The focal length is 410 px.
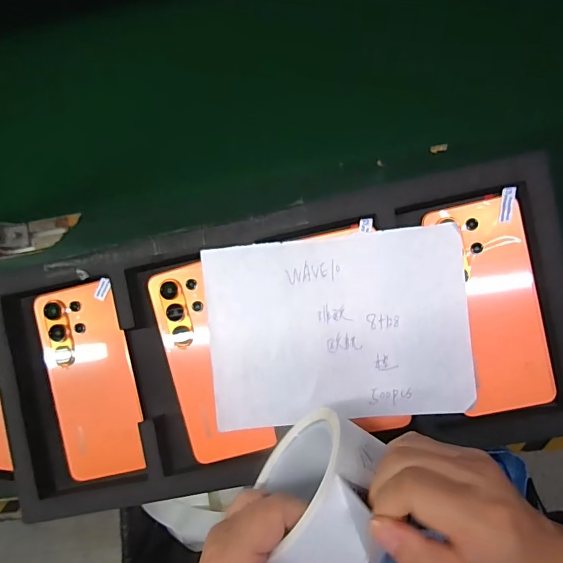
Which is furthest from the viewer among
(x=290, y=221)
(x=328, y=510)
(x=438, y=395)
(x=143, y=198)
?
(x=143, y=198)

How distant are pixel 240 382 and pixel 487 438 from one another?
205 millimetres

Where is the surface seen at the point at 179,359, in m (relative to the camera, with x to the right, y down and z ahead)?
(-0.088, 0.071, 0.366)

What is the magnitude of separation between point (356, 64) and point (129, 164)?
1.258 feet

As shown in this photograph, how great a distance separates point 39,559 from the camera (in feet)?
4.431

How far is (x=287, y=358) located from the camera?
338 millimetres

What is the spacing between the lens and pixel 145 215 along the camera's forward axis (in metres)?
0.645

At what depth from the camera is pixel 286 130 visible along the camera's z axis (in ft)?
2.321

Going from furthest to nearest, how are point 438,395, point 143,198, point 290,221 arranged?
point 143,198 > point 290,221 > point 438,395

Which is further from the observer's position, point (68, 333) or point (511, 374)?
point (68, 333)

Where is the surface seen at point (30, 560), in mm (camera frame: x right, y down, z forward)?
(-836, 942, 1353)

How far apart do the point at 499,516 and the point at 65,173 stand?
26.75 inches

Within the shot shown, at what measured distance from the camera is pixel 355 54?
69.1 centimetres

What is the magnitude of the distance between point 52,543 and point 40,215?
4.161 feet

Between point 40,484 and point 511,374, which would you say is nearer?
point 511,374

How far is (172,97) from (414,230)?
49.3cm

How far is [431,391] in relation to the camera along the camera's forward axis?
0.309m

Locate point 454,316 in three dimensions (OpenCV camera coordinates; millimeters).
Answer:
(136, 29, 311)

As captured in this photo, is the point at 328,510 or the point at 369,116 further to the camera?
the point at 369,116

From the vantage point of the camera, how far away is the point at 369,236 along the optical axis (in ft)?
1.099

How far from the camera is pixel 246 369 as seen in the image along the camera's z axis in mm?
340

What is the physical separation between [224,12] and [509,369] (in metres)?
0.639

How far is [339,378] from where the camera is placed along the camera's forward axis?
0.330 meters
